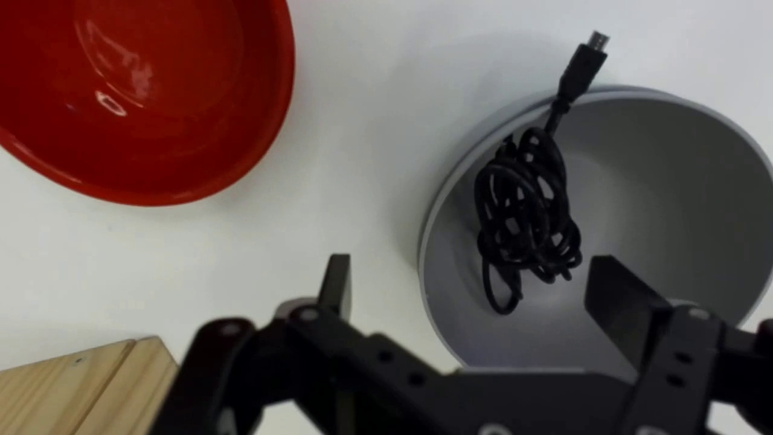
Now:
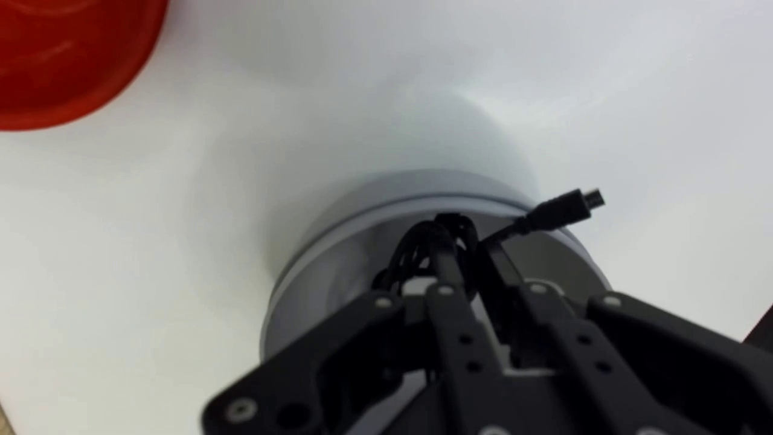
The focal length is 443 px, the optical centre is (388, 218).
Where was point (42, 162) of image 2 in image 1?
[226, 230]
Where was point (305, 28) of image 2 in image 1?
[390, 40]
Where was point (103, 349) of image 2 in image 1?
hidden
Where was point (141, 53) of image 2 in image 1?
[285, 102]
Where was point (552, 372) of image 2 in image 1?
on the gripper
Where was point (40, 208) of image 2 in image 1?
[233, 268]
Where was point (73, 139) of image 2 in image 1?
[243, 203]
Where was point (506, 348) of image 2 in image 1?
on the gripper
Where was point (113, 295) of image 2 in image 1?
hidden
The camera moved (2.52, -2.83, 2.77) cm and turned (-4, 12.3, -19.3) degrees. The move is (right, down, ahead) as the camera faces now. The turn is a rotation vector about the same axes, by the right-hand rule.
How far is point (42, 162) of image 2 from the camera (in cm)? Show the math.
Same point in image 1: (226, 230)
Lens distortion: small
Without the rotation = (226, 230) rotated by (4, -12.3, 19.3) degrees = (119, 121)
Shift in x = 119 - 42 = 77 px
Pixels from centre = 119 - 388 = -269 px
Depth = (focal length * move right - pixels from centre * move ahead) / shift = (443 * 2.52 - (-269) * 2.77) / 77 = (1116.36 - (-745.13)) / 77 = 1861.49 / 77 = 24.2 cm
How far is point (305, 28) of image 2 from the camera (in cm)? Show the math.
Same point in image 1: (390, 40)
Lens distortion: small
Without the rotation = (390, 40) rotated by (4, -12.3, 19.3) degrees = (361, -3)
Shift in x = 361 - 305 = 56 px
Pixels from centre = 361 - 388 = -27 px
Depth = (focal length * move right - pixels from centre * move ahead) / shift = (443 * 2.52 - (-27) * 2.77) / 56 = (1116.36 - (-74.79)) / 56 = 1191.15 / 56 = 21.3 cm
